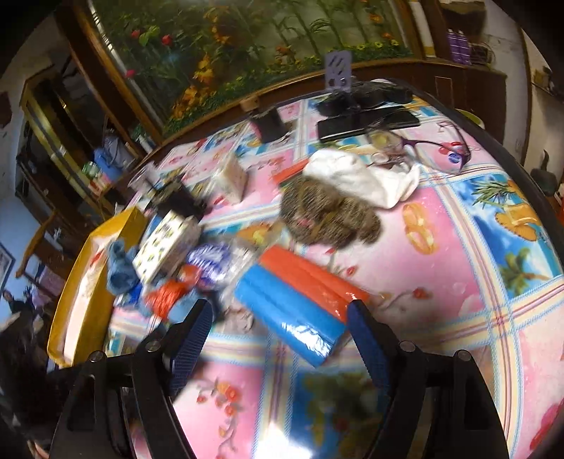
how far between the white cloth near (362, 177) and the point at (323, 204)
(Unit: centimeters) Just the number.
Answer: 4.6
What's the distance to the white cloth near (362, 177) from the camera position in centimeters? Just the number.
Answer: 15.7
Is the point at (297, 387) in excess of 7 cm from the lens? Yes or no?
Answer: Yes.
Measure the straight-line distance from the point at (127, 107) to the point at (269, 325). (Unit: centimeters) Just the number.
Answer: 195.6
